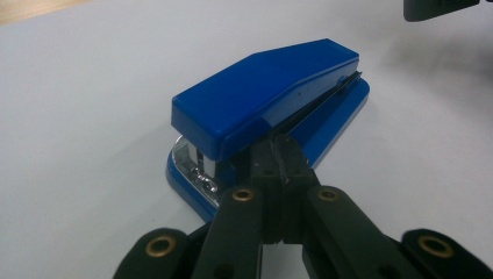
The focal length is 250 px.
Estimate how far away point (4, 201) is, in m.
0.112
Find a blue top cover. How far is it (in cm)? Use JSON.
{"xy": [231, 107], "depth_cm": 7.9}
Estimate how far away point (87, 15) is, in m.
0.204
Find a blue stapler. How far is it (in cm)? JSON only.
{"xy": [292, 91], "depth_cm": 8.4}
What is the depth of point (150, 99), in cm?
15.5
